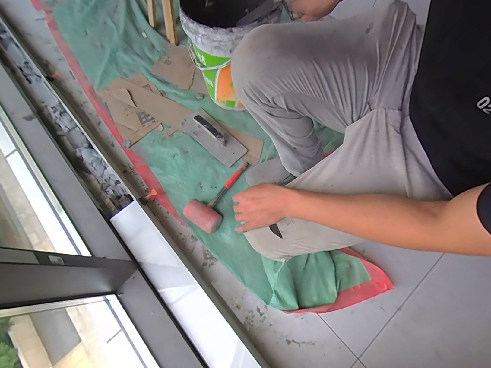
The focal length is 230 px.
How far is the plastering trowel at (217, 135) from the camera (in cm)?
91.4
